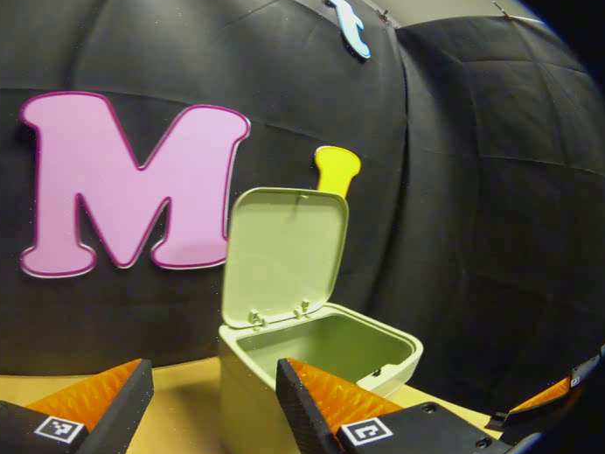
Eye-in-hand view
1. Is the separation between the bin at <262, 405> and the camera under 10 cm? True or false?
False.
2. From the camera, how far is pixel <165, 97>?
33.9 cm.
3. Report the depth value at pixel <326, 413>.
9.0 cm.
